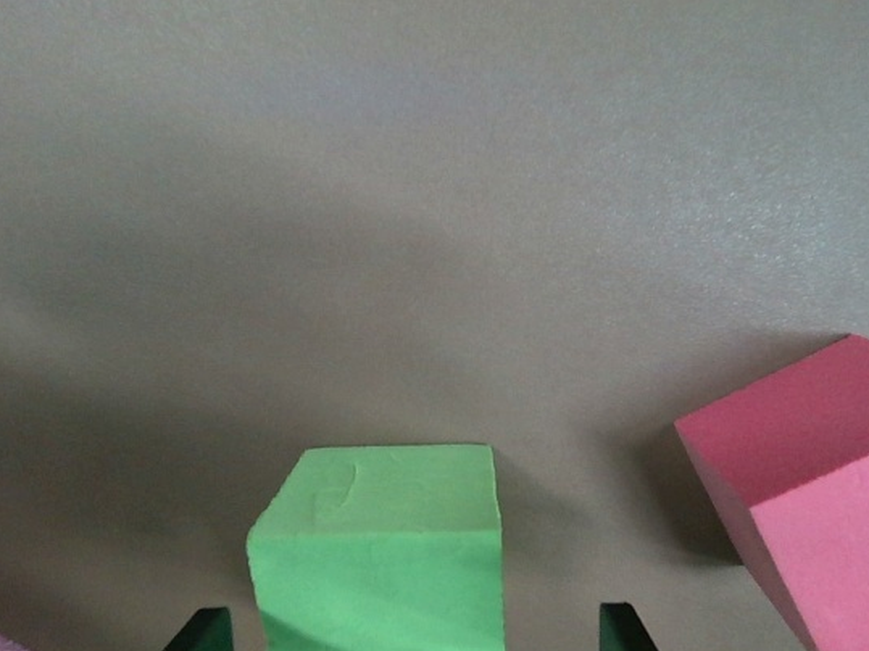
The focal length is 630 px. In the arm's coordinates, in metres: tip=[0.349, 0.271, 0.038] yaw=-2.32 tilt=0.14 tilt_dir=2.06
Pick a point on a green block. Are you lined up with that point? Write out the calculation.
Green block: at (374, 551)
Spot straight below the gripper: (417, 612)
Error right in the image ≈ -0.007 m
Error up in the image ≈ 0.026 m
Image right, in the arm's axes = (cos(yaw), sin(yaw)) = (cos(-2.32), sin(-2.32)) = (-0.681, -0.732)
Image up, in the arm's axes = (-sin(yaw), cos(yaw)) = (0.732, -0.681)
Move = error right × image right + error up × image up = -0.007 × (-0.681, -0.732) + 0.026 × (0.732, -0.681) = (0.024, -0.013) m
Goal = tip + move = (0.349, 0.271) + (0.024, -0.013) = (0.373, 0.258) m
Distance to move = √(0.024² + (-0.013)²) = 0.027 m
Lined up (within 0.02 m)? 0.027 ≥ 0.02, so no
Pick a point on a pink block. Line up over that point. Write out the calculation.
Pink block: at (832, 464)
Spot straight below the gripper: (417, 612)
Error right in the image ≈ 0.096 m
Error up in the image ≈ 0.046 m
Image right, in the arm's axes = (cos(yaw), sin(yaw)) = (cos(-2.32), sin(-2.32)) = (-0.681, -0.732)
Image up, in the arm's axes = (-sin(yaw), cos(yaw)) = (0.732, -0.681)
Move = error right × image right + error up × image up = 0.096 × (-0.681, -0.732) + 0.046 × (0.732, -0.681) = (-0.032, -0.102) m
Goal = tip + move = (0.349, 0.271) + (-0.032, -0.102) = (0.317, 0.169) m
Distance to move = √((-0.032)² + (-0.102)²) = 0.107 m
Already lined up (within 0.02 m)? 0.107 ≥ 0.02, so no
